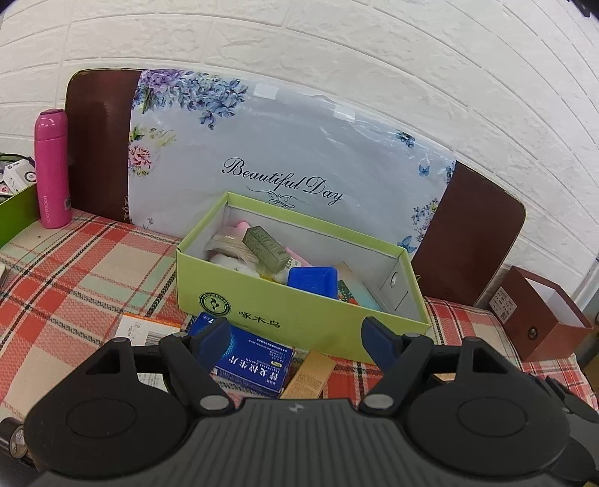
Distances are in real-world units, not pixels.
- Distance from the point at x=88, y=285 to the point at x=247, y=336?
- around 21.5 centimetres
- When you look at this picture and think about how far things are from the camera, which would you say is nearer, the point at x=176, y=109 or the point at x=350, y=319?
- the point at x=350, y=319
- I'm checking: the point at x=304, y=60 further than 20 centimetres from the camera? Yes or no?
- yes
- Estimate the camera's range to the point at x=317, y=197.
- around 38.9 centimetres
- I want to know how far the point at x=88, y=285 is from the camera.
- around 28.0 centimetres
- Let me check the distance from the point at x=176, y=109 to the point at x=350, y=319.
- around 34.6 centimetres
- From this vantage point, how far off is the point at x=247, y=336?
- around 28.4 centimetres
